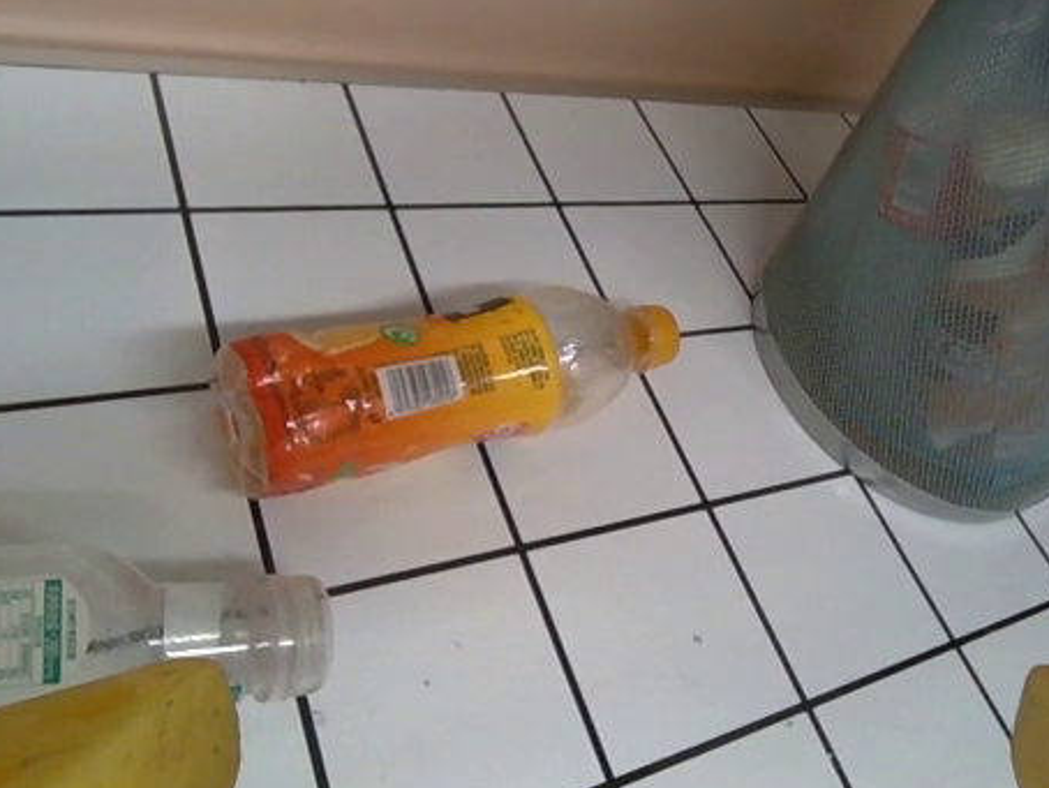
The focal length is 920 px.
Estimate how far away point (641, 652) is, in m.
0.379
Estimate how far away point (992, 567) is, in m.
0.488
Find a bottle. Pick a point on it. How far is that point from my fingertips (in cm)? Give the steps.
Where the fingertips would meet: at (626, 707), depth ≈ 9.4 cm
Bottle: at (326, 405), depth ≈ 32.7 cm
Forward = object depth − fingertip depth = 32.7 − 9.4 = 23.3 cm
Right of the fingertips ≈ -10.4 cm
Down from the fingertips ≈ -2.3 cm
Total distance = √(forward² + right² + down²) = √(23.3² + (-10.4)² + (-2.3)²) = 25.6 cm
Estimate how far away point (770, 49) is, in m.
0.703
